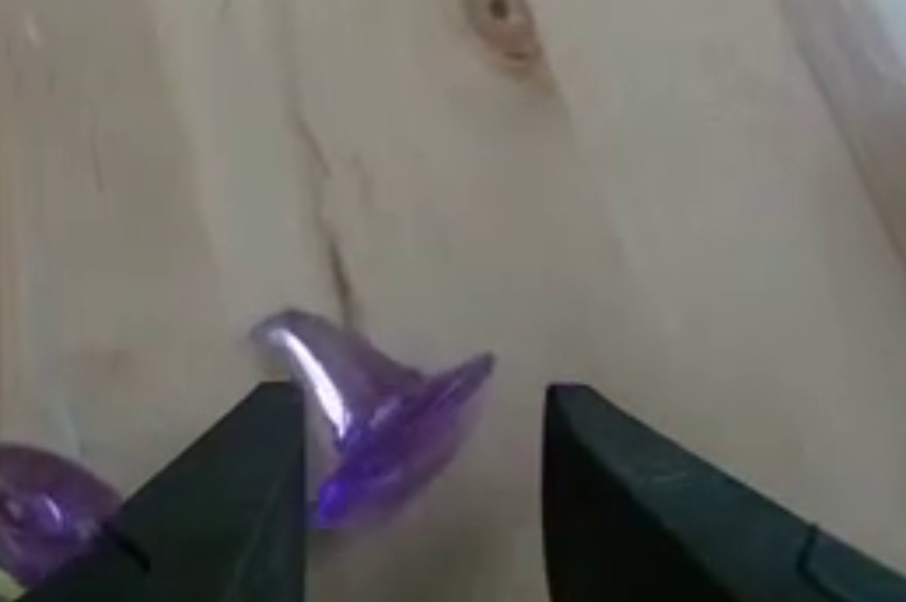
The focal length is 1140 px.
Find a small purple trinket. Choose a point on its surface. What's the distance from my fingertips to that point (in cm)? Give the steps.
Where the fingertips would meet: pixel (451, 453), depth ≈ 10.9 cm
Small purple trinket: pixel (397, 414), depth ≈ 11.6 cm
Forward = object depth − fingertip depth = 11.6 − 10.9 = 0.7 cm
Right of the fingertips ≈ -0.5 cm
Down from the fingertips ≈ -0.3 cm
Straight-line distance = √(forward² + right² + down²) = √(0.7² + (-0.5)² + (-0.3)²) = 0.9 cm
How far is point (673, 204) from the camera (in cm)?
12.9
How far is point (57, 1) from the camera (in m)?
0.13
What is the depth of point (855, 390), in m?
0.12
